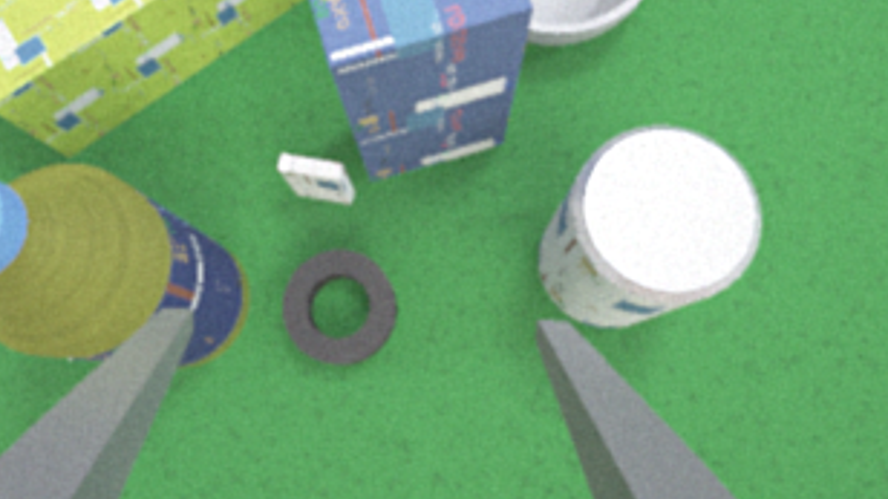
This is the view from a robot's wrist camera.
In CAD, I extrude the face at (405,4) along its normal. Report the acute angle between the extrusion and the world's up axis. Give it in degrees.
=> 0
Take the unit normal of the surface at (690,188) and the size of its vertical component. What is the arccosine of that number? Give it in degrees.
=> 0
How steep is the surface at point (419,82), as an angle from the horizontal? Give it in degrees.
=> 90
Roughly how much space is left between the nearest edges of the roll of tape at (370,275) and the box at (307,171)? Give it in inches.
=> 1.1
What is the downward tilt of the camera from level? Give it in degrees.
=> 80
